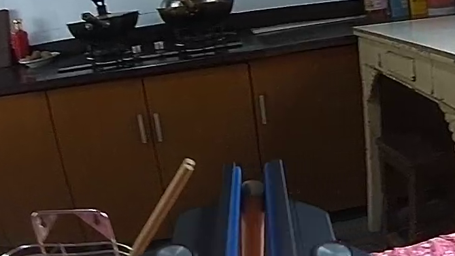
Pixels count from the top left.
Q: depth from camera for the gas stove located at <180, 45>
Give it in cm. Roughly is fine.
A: ~156 cm
